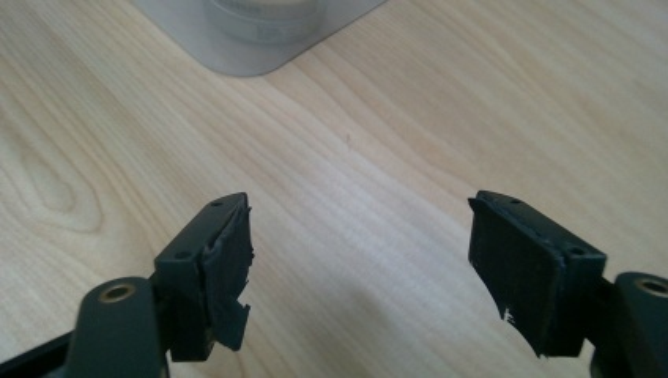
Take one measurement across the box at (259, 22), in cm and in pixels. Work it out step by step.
True span ~ 5.8 cm
Endpoints: (213, 22), (320, 22)
Span in pixels = 320 - 213 = 107 px
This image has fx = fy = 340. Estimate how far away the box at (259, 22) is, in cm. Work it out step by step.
Distance = focal length * true span / span in pixels = 340 * 5.8 / 107 = 18.4 cm
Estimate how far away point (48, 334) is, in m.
0.11
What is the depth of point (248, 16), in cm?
17.3
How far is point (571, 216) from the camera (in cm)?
17.2
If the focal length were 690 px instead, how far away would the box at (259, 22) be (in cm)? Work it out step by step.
Distance = focal length * true span / span in pixels = 690 * 5.8 / 107 = 37.4 cm
